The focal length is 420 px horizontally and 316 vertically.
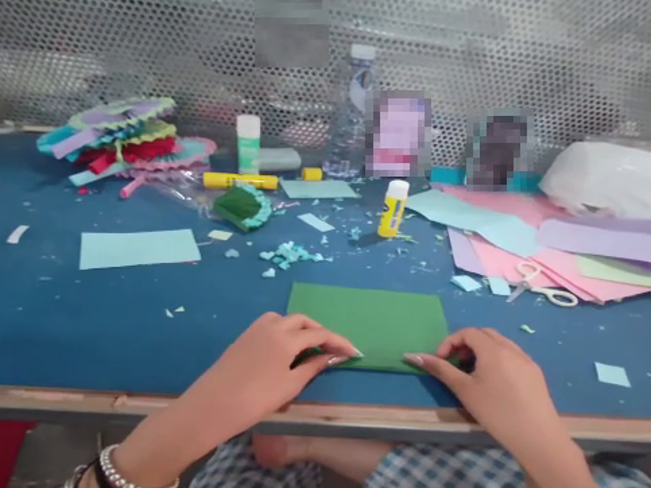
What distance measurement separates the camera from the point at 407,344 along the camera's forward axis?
1.149 feet

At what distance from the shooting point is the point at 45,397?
0.28m

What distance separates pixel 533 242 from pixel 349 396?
398 mm

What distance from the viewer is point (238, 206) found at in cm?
53.6

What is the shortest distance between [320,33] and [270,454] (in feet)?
2.47

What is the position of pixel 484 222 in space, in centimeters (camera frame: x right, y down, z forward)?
(23.0, -3.9, 59.9)

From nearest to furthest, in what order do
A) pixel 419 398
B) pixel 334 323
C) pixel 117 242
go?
pixel 419 398 → pixel 334 323 → pixel 117 242

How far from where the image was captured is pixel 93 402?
282mm

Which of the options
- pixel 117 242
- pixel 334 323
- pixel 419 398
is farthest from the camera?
pixel 117 242

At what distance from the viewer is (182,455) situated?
239 mm

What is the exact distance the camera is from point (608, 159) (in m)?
0.59

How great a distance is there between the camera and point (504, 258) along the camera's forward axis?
51.0 cm

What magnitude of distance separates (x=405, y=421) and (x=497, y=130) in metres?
0.71

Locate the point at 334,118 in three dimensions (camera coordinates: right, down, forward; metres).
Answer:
(0.017, -0.257, 0.696)

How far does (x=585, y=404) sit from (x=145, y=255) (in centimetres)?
44.0

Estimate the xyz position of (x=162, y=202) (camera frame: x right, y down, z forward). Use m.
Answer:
(-0.204, -0.066, 0.562)

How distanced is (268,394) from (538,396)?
18.5 cm

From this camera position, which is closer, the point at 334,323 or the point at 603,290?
the point at 334,323

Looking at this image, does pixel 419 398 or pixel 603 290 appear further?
pixel 603 290

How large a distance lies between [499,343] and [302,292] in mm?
191

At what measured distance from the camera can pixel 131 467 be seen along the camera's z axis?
22.4 centimetres

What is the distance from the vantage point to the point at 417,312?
1.307 ft
